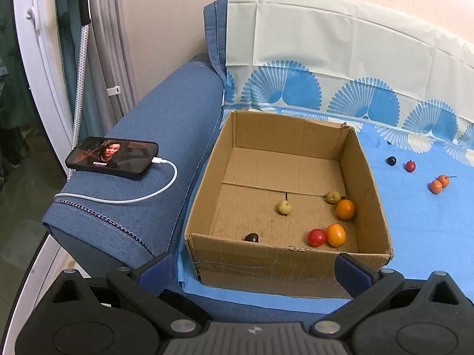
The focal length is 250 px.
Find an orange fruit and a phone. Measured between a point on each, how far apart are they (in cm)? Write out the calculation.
Orange fruit: at (335, 234), depth ≈ 38.8 cm
Phone: at (112, 156), depth ≈ 32.8 cm
Offset across the image ≈ 37.5 cm
Depth offset = 38.8 − 32.8 = 6.0 cm
Straight-line distance = √(offset across the image² + depth offset²) = √(37.5² + 6.0²) = 38.0 cm
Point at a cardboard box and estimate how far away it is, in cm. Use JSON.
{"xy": [266, 159], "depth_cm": 55.8}
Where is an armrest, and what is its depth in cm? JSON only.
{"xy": [180, 116], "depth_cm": 47.2}
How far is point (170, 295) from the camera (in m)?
0.340
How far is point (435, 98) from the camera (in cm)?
66.1
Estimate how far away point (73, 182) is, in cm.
29.3
